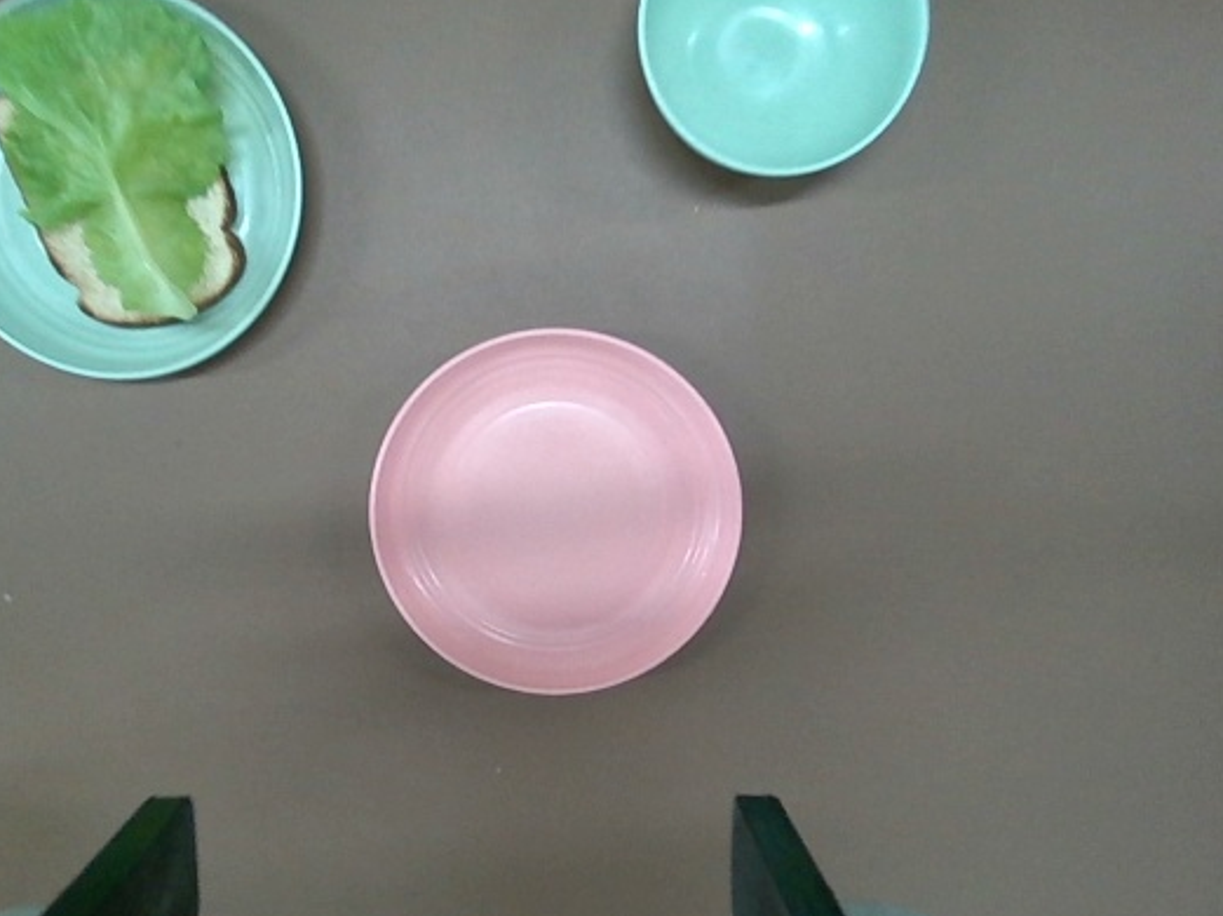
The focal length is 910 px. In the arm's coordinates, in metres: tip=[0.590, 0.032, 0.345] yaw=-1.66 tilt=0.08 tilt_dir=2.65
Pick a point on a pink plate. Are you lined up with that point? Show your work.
Pink plate: at (559, 510)
Spot straight below the gripper: (525, 484)
Gap right in the image ≈ 0.018 m
Gap up in the image ≈ -0.014 m
Image right, in the arm's axes = (cos(yaw), sin(yaw)) = (cos(-1.66), sin(-1.66)) = (-0.089, -0.996)
Image up, in the arm's axes = (-sin(yaw), cos(yaw)) = (0.996, -0.089)
Move = gap right × image right + gap up × image up = 0.018 × (-0.089, -0.996) + (-0.014) × (0.996, -0.089) = (-0.016, -0.017) m
New position = tip + move = (0.590, 0.032) + (-0.016, -0.017) = (0.574, 0.015) m
Length of the move = √((-0.016)² + (-0.017)²) = 0.023 m
Lined up (within 0.02 m)? 0.023 ≥ 0.02, so no
